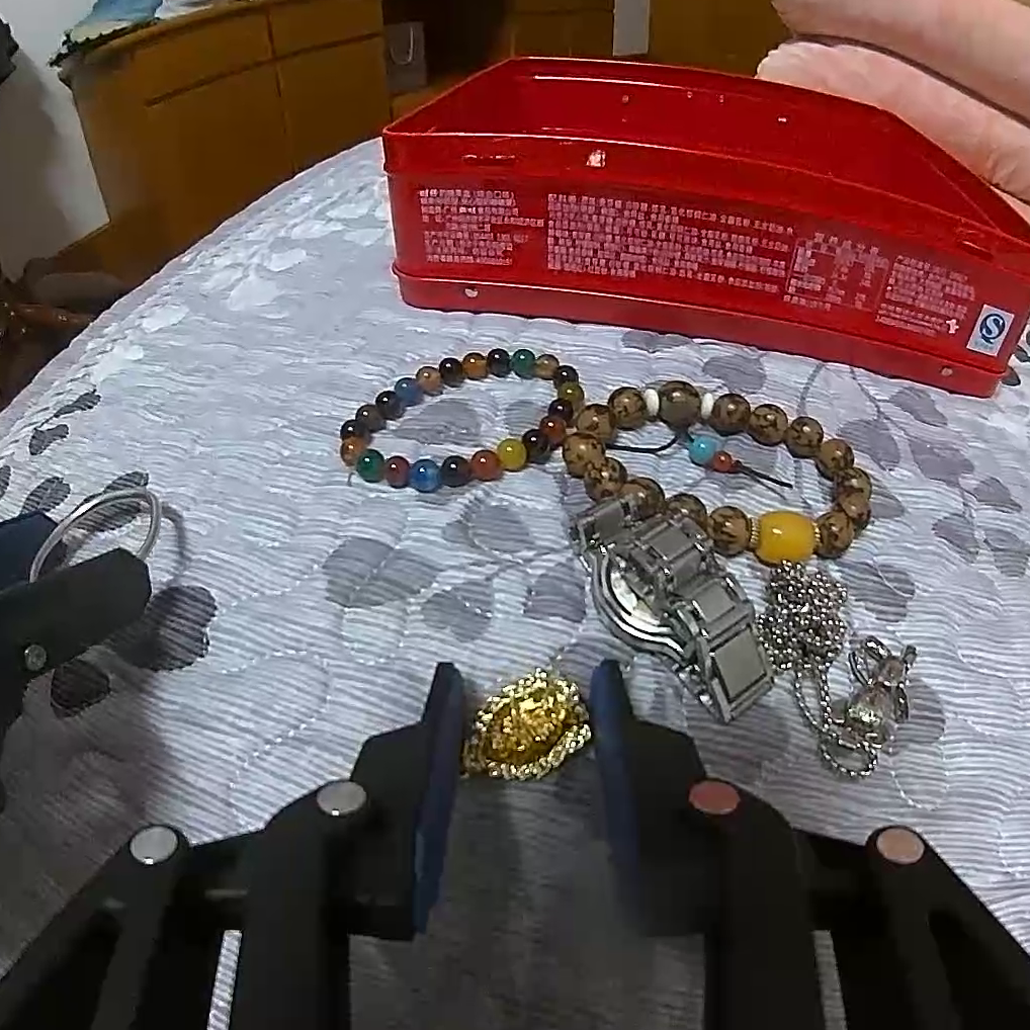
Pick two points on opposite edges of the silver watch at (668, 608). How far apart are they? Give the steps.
Physical span ≈ 2.6 cm
Edges: (623, 638), (726, 571)
Span in the image = √((726 - 623)² + (638 - 571)²) = 123 px
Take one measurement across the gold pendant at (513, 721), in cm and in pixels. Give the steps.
Physical span ≈ 1.9 cm
Edges: (494, 694), (550, 772)
Span in the image = √((550 - 494)² + (772 - 694)²) = 96 px
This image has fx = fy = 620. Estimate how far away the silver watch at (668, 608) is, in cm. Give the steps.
Depth = focal length × physical span / span in the image = 620 × 2.6 / 123 = 13.1 cm
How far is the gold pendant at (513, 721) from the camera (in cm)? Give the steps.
Depth = focal length × physical span / span in the image = 620 × 1.9 / 96 = 12.3 cm
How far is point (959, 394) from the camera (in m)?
0.193
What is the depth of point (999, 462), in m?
0.169
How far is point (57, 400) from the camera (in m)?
0.196
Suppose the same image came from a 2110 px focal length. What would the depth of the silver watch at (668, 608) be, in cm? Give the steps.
Depth = focal length × physical span / span in the image = 2110 × 2.6 / 123 = 44.6 cm
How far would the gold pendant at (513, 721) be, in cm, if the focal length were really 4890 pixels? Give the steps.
Depth = focal length × physical span / span in the image = 4890 × 1.9 / 96 = 96.8 cm
